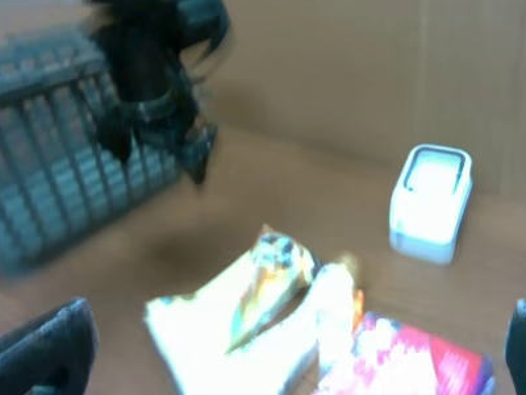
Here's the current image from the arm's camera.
How far in front of the tool tip does the red-and-purple packet at (405, 368) sit along the approach axis, ignoring sideways offset? Round it. Reply in plain English. -> Roughly 19 centimeters ahead of the tips.
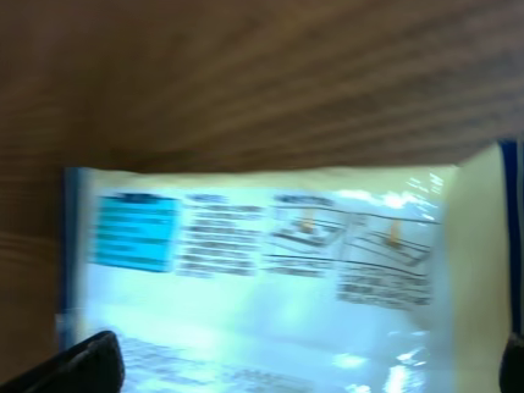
How far in front of the tool tip does the packet at (308, 294) sit along the approach axis, ignoring sideways offset? Round it. Reply in plain English. -> Roughly 5 centimeters ahead of the tips.
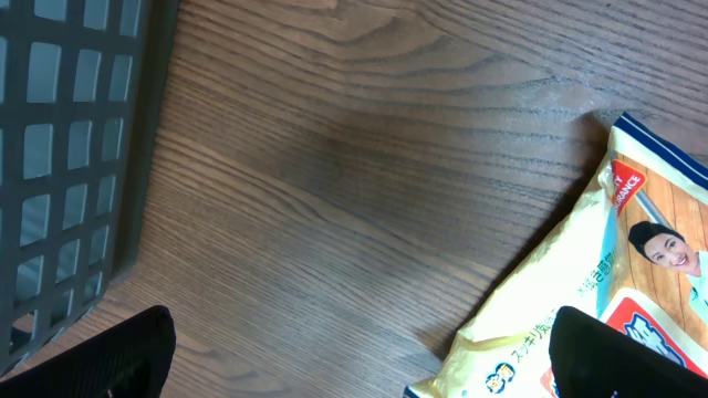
How far in front of the tool tip does the packet at (617, 263) sit along the approach axis, ignoring sideways offset? Round it. Reply in plain English. -> Roughly 9 centimeters ahead of the tips.
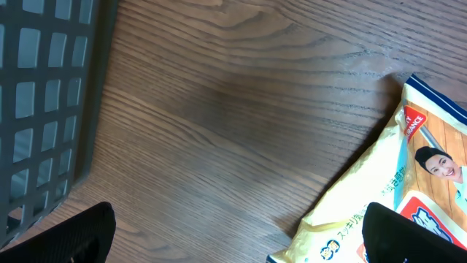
How far in front of the tool tip does the packet at (407, 174) sit along the approach axis, ignoring sideways offset? Round it. Reply in plain English. -> Roughly 8 centimeters ahead of the tips.
